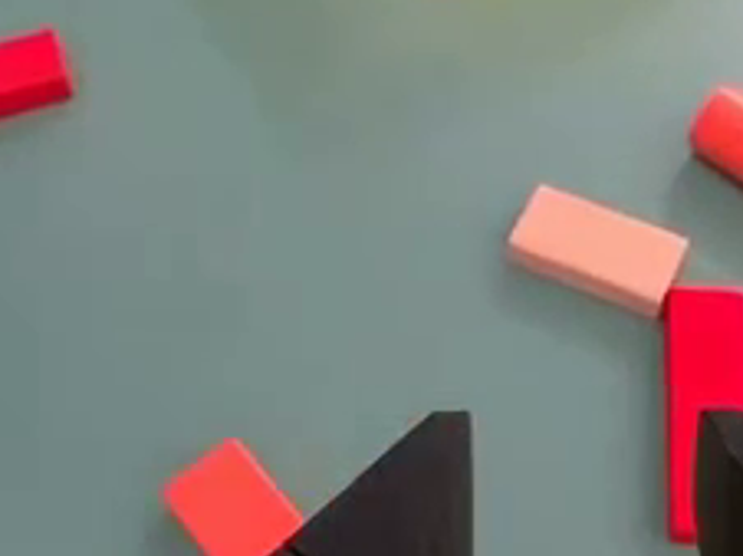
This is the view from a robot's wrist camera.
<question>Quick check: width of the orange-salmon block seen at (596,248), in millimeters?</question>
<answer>31 mm</answer>
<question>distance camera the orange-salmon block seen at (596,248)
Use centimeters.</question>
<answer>39.5 cm</answer>
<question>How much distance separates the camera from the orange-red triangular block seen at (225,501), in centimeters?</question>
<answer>34.6 cm</answer>
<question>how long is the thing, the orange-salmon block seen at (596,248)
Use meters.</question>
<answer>0.061 m</answer>
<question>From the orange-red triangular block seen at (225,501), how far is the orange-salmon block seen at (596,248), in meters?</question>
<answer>0.157 m</answer>
